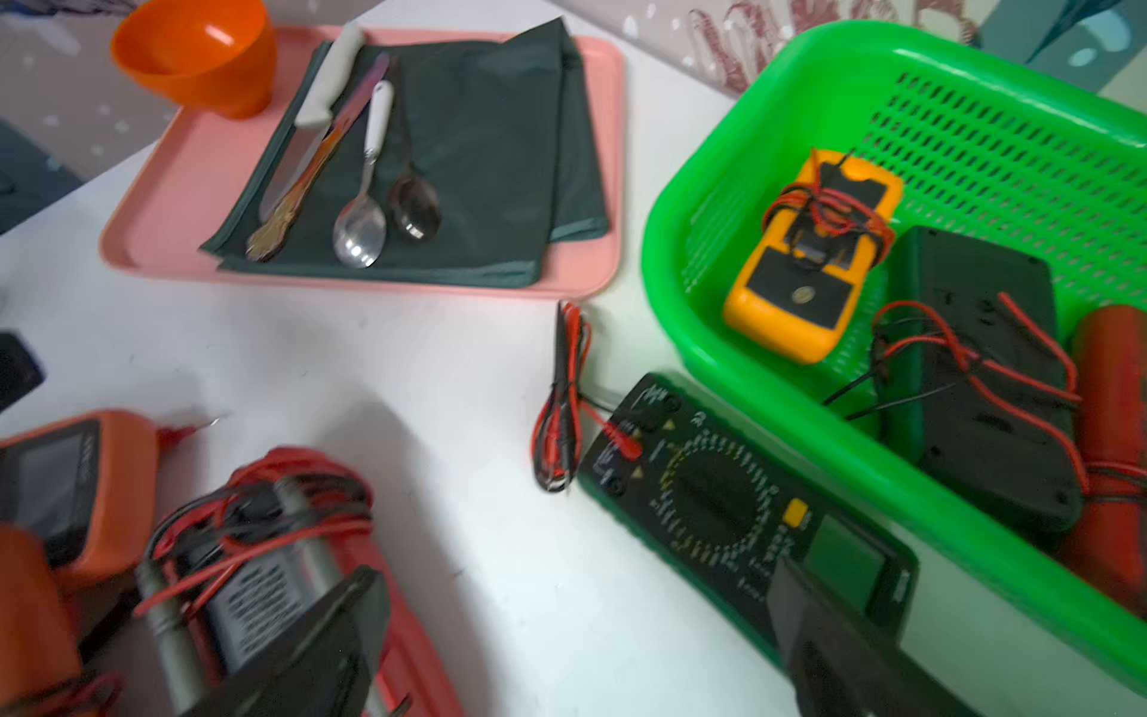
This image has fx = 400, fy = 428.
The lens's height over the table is twenty-five centimetres.
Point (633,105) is zero centimetres above the table.
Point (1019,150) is seven centimetres above the table.
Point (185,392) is zero centimetres above the table.
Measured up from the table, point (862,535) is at three centimetres.
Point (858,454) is nine centimetres above the table.
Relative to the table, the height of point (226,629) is five centimetres.
